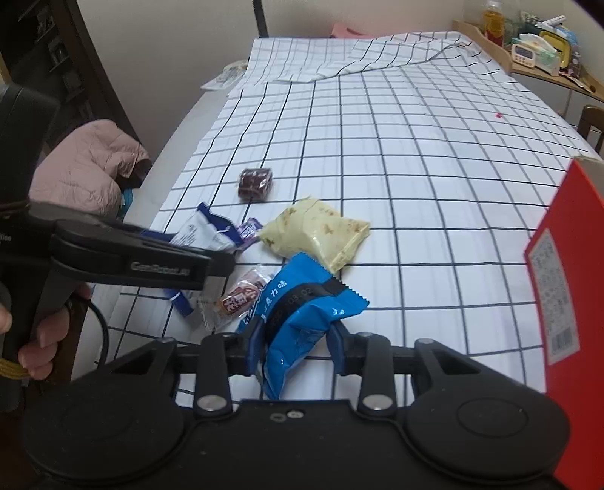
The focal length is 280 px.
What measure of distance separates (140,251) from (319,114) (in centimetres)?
37.0

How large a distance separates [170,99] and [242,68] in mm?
421

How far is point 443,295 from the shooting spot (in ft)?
0.640

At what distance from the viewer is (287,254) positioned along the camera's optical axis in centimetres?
22.6

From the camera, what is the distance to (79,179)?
61.9 centimetres

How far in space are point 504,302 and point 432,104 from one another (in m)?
0.357

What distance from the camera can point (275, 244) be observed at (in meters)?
0.230

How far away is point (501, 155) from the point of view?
0.920 feet

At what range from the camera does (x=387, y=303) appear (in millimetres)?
201

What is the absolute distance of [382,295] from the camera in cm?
20.6

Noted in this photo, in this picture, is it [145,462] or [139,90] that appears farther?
[139,90]

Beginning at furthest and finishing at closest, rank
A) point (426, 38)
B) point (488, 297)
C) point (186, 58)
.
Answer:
point (186, 58)
point (426, 38)
point (488, 297)

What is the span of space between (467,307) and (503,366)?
0.183 feet

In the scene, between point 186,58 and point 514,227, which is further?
point 186,58

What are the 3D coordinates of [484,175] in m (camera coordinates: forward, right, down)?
(0.263, 0.218, -0.094)

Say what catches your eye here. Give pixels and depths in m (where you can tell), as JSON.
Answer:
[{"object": "red box", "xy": [566, 302]}, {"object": "pale yellow packet", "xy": [315, 234], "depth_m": 0.202}, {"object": "small clear-wrapped candy", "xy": [242, 294]}, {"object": "pink jacket", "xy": [87, 166], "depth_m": 0.655}, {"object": "clock", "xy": [523, 56]}, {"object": "bright blue snack packet", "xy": [302, 320], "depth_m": 0.127}]

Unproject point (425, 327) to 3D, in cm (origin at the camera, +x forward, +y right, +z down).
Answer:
(18.4, 9.3, 5.2)

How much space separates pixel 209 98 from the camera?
0.544 m
